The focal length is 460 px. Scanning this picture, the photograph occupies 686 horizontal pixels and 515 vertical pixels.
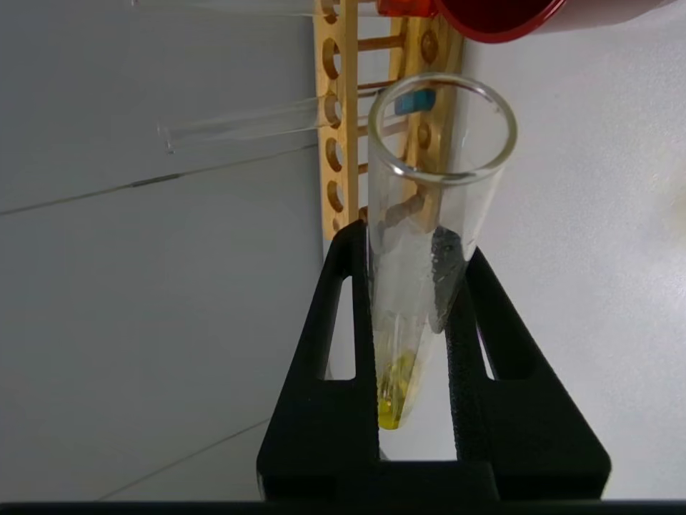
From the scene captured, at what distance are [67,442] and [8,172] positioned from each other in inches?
13.18

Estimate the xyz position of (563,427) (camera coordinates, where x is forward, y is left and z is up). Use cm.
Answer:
(7.1, -3.5, -2.7)

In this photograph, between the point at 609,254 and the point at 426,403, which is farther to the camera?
the point at 426,403

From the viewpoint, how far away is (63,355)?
20.39 inches

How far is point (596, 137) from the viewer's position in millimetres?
232

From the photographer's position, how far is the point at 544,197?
27.2cm

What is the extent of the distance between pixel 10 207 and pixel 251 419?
43.9cm

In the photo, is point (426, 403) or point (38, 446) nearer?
point (426, 403)

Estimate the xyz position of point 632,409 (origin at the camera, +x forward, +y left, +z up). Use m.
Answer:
(0.258, -0.168, -0.088)

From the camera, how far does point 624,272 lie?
0.786ft

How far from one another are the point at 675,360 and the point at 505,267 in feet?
0.386

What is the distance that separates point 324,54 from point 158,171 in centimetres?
27.6

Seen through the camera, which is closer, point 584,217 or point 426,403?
point 584,217

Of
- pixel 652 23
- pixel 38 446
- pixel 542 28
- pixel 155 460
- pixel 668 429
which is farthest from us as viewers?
pixel 155 460

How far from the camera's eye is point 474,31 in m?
0.166

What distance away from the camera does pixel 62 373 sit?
526 mm

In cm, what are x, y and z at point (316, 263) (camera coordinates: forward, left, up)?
(64.3, 3.5, -0.8)

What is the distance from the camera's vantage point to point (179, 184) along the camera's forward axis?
0.499 meters

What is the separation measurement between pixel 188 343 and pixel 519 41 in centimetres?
50.6

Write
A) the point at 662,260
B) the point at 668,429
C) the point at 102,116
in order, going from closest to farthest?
the point at 662,260
the point at 668,429
the point at 102,116

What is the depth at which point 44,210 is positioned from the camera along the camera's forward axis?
447 millimetres

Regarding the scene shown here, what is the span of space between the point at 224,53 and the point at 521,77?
0.308 meters

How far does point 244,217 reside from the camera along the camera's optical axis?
21.84 inches
